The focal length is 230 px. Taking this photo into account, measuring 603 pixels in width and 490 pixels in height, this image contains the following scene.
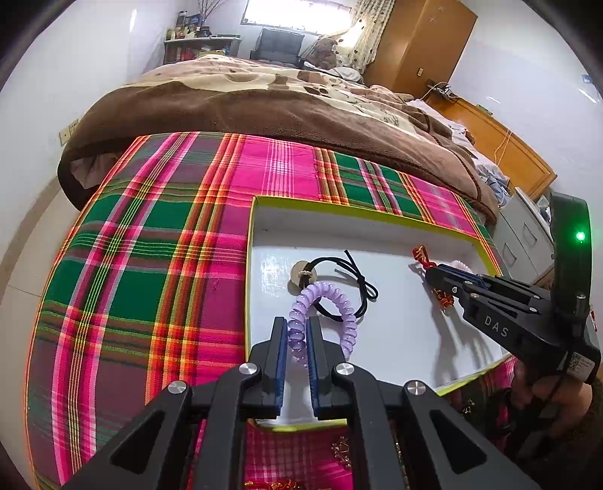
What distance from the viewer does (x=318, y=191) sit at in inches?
9.67

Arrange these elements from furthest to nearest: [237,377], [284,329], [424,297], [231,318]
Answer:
[424,297] > [231,318] > [284,329] > [237,377]

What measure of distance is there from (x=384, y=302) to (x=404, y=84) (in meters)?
2.318

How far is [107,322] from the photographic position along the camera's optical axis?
110mm

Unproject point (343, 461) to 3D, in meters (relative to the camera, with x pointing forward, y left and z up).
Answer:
(0.100, -0.027, -0.119)

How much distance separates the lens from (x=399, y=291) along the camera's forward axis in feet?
0.614

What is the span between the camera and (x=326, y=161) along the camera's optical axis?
288mm

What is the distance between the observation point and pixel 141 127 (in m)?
0.410

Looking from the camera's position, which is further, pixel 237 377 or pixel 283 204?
pixel 283 204

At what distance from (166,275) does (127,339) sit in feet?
0.176

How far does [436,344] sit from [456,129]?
5.820 feet

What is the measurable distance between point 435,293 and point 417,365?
80 millimetres

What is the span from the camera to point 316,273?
17.1 centimetres

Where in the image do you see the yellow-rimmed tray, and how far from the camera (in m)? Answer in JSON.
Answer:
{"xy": [375, 216], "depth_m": 0.196}

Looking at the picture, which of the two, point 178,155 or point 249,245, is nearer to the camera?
point 249,245

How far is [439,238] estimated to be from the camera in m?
0.223

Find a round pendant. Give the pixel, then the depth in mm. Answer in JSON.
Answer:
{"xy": [300, 274], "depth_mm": 160}

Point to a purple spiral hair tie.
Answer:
(322, 313)

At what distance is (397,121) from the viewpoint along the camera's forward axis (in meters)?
0.884

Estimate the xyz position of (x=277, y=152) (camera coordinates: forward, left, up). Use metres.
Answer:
(0.273, 0.028, 0.142)

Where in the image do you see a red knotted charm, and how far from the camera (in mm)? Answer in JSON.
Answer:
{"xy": [422, 258], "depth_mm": 204}
